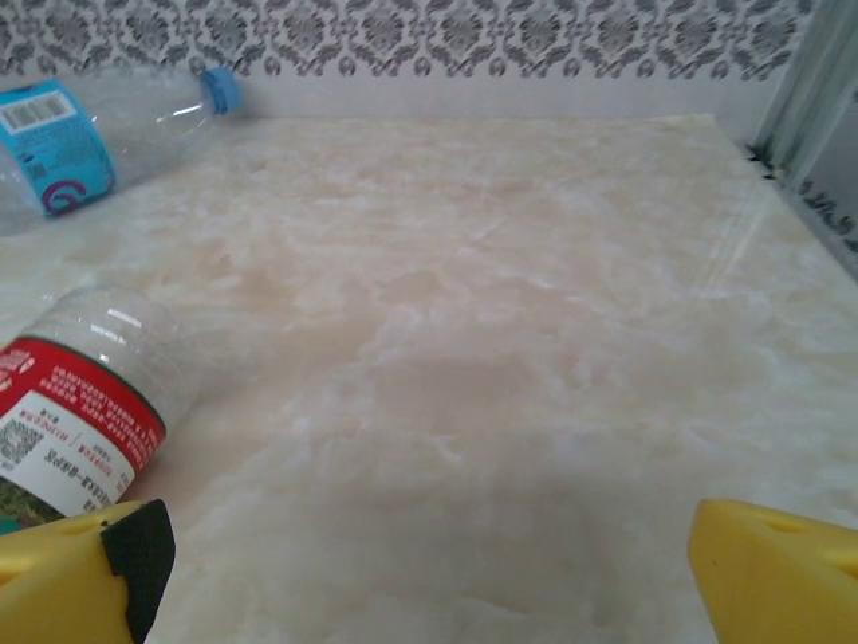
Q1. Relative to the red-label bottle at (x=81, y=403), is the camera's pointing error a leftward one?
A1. no

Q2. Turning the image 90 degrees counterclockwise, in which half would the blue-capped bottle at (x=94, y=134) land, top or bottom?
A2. bottom

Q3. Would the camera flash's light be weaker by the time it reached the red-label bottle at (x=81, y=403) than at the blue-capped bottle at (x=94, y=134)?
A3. no

